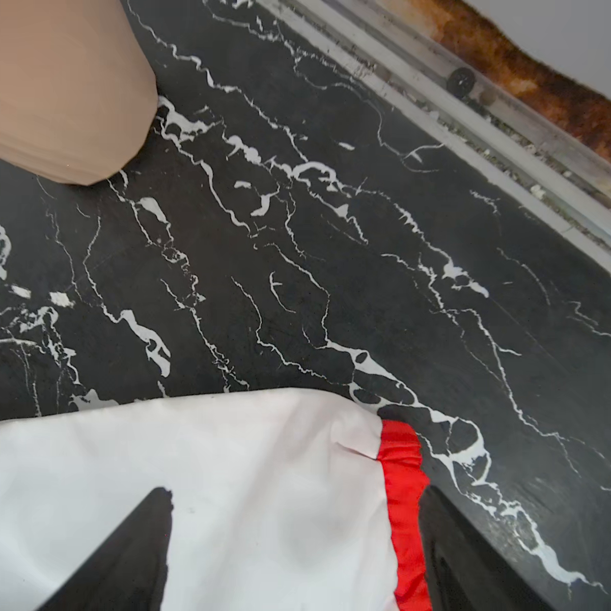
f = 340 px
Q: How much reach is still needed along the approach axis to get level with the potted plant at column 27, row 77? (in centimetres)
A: around 12.1 centimetres
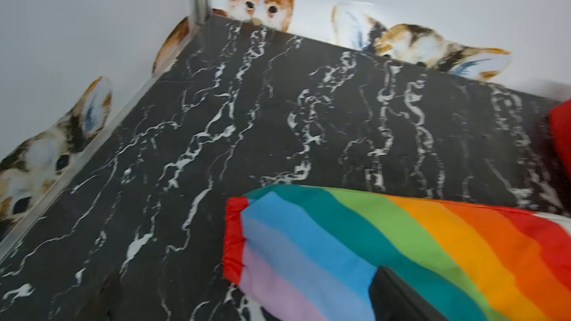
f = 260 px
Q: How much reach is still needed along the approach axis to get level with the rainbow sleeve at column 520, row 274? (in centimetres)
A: around 9.3 centimetres
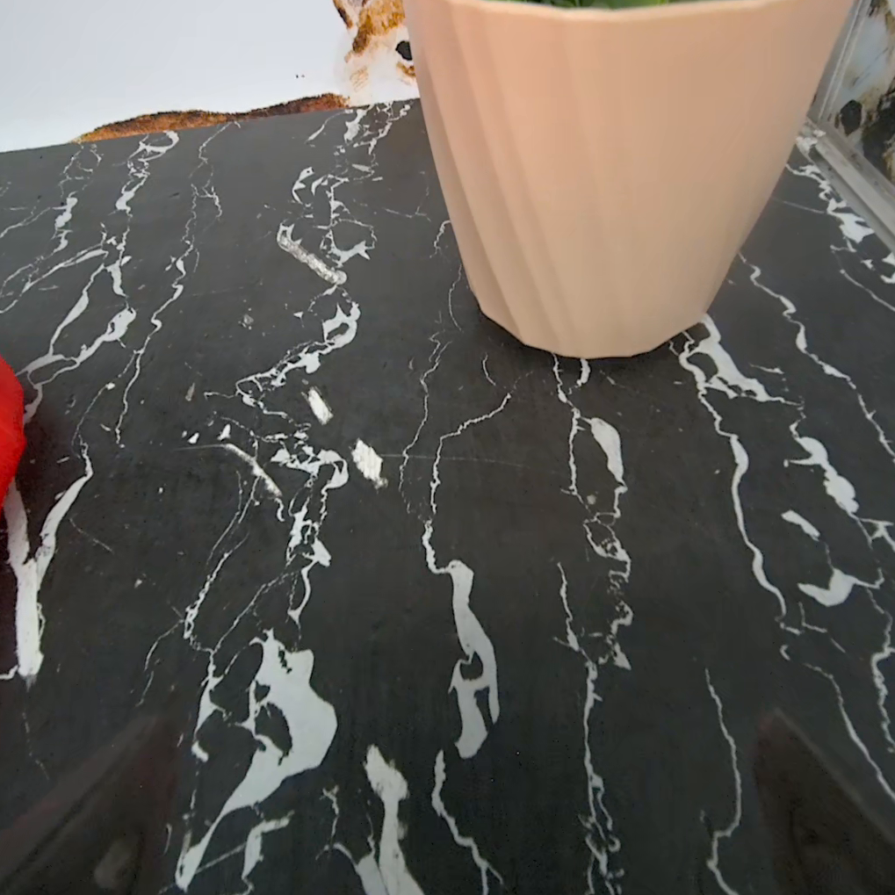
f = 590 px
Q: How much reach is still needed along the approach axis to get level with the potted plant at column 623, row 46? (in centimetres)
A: around 9.6 centimetres
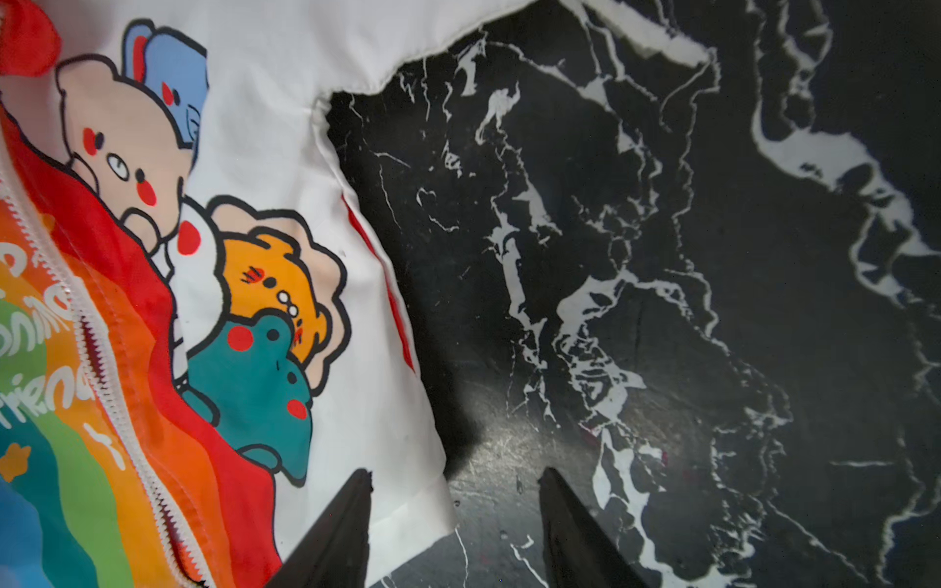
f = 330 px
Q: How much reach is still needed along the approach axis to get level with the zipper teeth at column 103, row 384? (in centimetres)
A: around 7.6 centimetres
